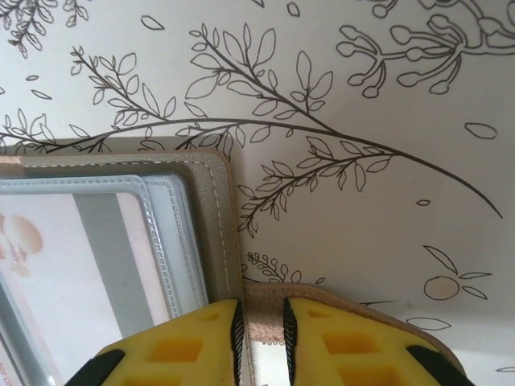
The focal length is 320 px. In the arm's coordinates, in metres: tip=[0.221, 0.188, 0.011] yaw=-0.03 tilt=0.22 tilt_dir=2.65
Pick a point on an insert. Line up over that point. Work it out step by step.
Insert: pixel (105, 242)
Where the gripper would land: (264, 309)
Error right in the picture ≈ -0.045 m
Error up in the picture ≈ 0.023 m
Picture right, in the arm's axes = (cos(yaw), sin(yaw)) = (cos(-0.03), sin(-0.03)) = (1.000, -0.030)
Picture up, in the arm's axes = (-sin(yaw), cos(yaw)) = (0.030, 1.000)
Move = error right * picture right + error up * picture up = -0.045 * (1.000, -0.030) + 0.023 * (0.030, 1.000) = (-0.044, 0.024) m
New position = tip + move = (0.221, 0.188) + (-0.044, 0.024) = (0.177, 0.212) m
Length of the move = sqrt((-0.044)^2 + 0.024^2) = 0.050 m
Lined up already (within 0.02 m)? 0.050 >= 0.02, so no
